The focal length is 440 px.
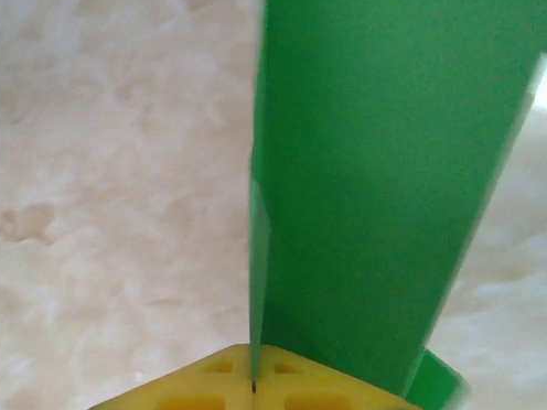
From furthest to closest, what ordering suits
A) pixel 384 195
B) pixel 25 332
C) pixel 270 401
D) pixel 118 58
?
pixel 118 58, pixel 25 332, pixel 384 195, pixel 270 401

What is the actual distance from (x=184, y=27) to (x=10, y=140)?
14.7 cm

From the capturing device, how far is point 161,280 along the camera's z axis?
260 millimetres

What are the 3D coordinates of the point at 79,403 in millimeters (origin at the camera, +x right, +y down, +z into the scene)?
(-115, 119, 251)

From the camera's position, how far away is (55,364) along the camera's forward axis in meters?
0.26

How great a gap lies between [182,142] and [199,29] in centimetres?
8.2

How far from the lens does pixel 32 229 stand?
0.912 ft

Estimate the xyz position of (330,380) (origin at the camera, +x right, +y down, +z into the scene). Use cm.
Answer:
(1.0, 3.0, 7.4)

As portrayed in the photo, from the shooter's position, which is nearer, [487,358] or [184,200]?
[487,358]

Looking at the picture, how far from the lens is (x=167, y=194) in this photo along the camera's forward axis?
0.27 meters

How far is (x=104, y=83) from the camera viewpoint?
29.4cm

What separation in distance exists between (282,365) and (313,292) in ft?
0.09

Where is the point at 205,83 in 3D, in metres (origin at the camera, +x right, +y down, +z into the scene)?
(-0.045, -0.080, 0.283)

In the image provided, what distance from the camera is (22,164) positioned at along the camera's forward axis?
29.0 cm

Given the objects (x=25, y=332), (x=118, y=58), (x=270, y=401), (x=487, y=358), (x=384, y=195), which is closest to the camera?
(x=270, y=401)

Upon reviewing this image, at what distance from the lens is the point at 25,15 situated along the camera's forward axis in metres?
0.32

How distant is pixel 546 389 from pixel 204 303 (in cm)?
18.2

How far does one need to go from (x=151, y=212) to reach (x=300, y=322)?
0.18 metres

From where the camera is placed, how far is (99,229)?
272 mm

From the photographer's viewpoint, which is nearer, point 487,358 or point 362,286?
point 362,286

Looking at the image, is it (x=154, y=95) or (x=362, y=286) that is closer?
(x=362, y=286)

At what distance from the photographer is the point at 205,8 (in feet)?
0.97

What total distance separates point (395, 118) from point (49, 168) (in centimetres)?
26.1
